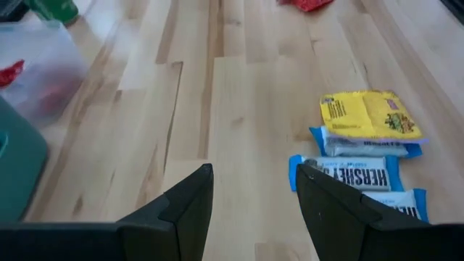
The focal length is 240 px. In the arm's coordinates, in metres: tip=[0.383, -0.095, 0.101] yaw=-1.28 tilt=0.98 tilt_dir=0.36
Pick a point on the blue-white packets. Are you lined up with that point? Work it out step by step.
Blue-white packets: at (356, 174)
Spot straight below the gripper: (260, 230)
Error right in the picture ≈ 0.085 m
Error up in the picture ≈ 0.039 m
Picture right, in the arm's axes = (cos(yaw), sin(yaw)) = (cos(-1.28), sin(-1.28)) = (0.287, -0.958)
Picture up, in the arm's axes = (-sin(yaw), cos(yaw)) = (0.958, 0.287)
Move = error right × picture right + error up × picture up = 0.085 × (0.287, -0.958) + 0.039 × (0.958, 0.287) = (0.062, -0.070) m
Goal = tip + move = (0.383, -0.095) + (0.062, -0.070) = (0.445, -0.165) m
Length of the move = √(0.062² + (-0.070)²) = 0.094 m
Lined up (within 0.02 m)? 0.094 ≥ 0.02, so no
